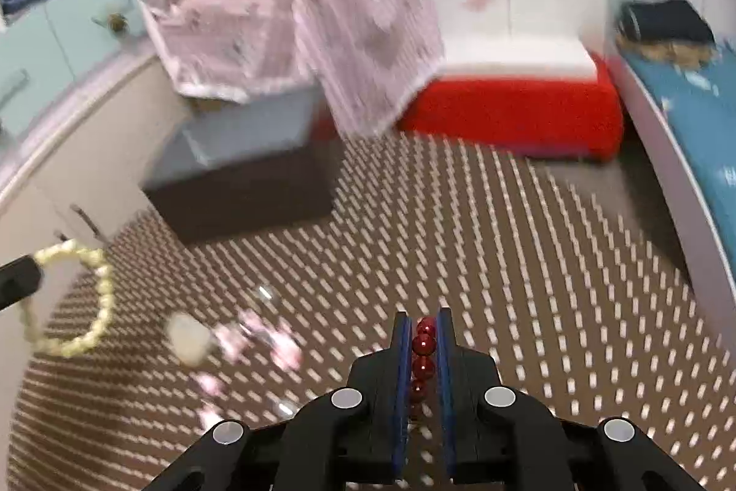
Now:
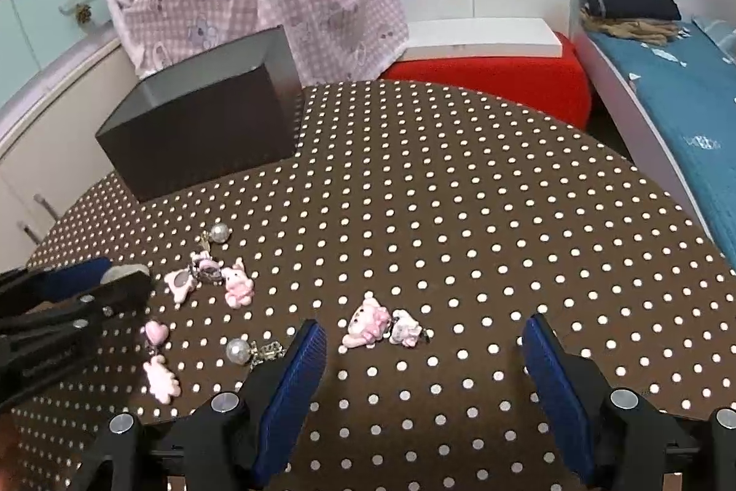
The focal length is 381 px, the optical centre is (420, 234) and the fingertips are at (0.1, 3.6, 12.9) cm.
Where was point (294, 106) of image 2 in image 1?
[333, 165]
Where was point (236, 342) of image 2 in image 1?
[283, 400]
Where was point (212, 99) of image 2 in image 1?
[258, 170]
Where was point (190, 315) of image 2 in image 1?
[243, 371]
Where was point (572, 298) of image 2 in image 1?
[570, 368]
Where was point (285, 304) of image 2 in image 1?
[328, 369]
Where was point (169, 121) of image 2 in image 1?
[216, 185]
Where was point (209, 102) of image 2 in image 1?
[255, 172]
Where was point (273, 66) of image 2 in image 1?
[315, 145]
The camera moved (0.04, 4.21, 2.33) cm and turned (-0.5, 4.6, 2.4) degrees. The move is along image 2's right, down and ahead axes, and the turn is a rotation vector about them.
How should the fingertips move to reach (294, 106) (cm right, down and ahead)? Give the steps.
Same point in image 1: (333, 165)
Lens distortion: too large to triangulate
Depth by eye ≈ 25.5 cm
Right of the camera ≈ -9.1 cm
Down from the camera ≈ -9.3 cm
Offset = (right, down, depth) − fingertips = (-9.1, -9.3, 25.5) − (0.1, 3.6, 12.9) = (-9.2, -12.9, 12.6) cm
Would the fingertips close on that exact spot? no
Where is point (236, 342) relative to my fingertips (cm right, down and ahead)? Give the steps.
Same point in image 1: (283, 400)
Lens distortion: too large to triangulate
Depth by eye ≈ 14.5 cm
Right of the camera ≈ -7.9 cm
Down from the camera ≈ 4.6 cm
Offset = (right, down, depth) − fingertips = (-7.9, 4.6, 14.5) − (0.1, 3.6, 12.9) = (-8.0, 1.0, 1.6) cm
Would the fingertips close on that exact spot? no
